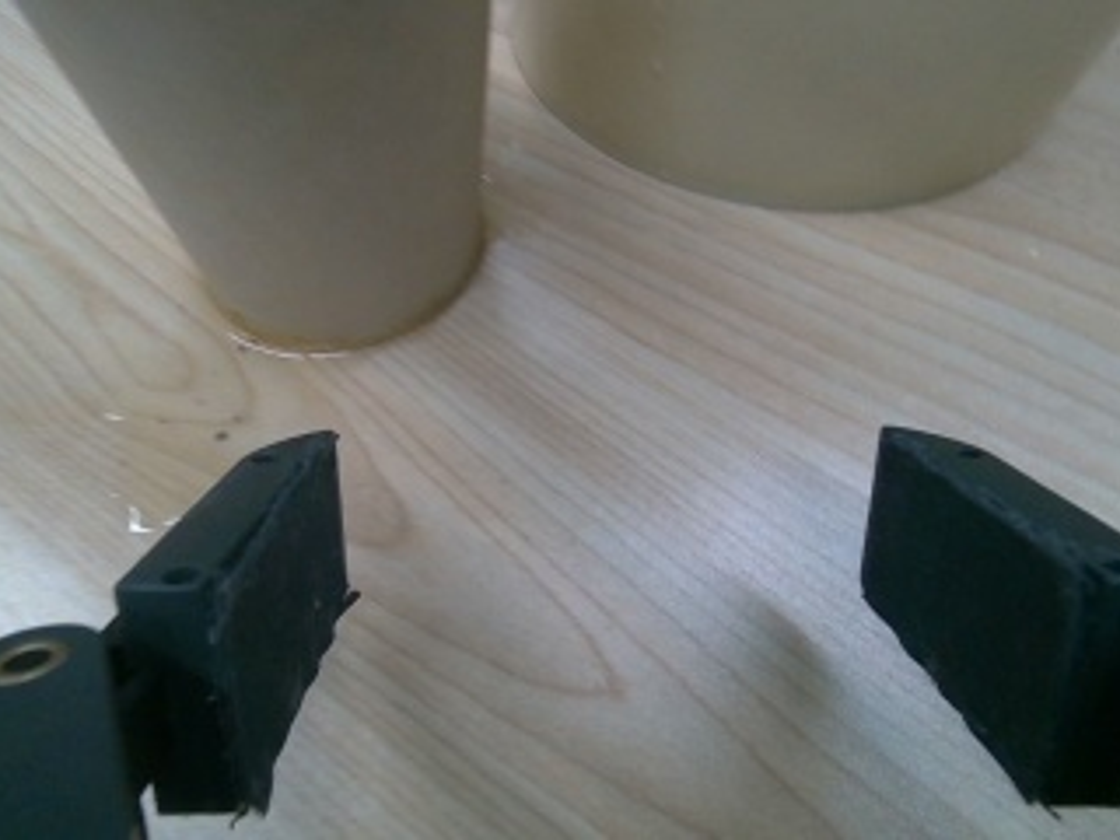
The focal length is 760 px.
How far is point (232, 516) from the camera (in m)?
0.061
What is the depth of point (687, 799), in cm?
10.3
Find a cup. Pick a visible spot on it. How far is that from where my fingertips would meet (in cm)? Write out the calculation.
Where the fingertips would meet: pixel (597, 464), depth: about 11.2 cm
Cup: pixel (789, 103), depth: about 13.8 cm
Ahead = object depth - fingertip depth = 13.8 - 11.2 = 2.6 cm
Right of the fingertips: about 3.7 cm
Down from the fingertips: about -6.4 cm
Straight-line distance = sqrt(ahead^2 + right^2 + down^2) = sqrt(2.6^2 + 3.7^2 + (-6.4)^2) = 7.8 cm
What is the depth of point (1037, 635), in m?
0.067
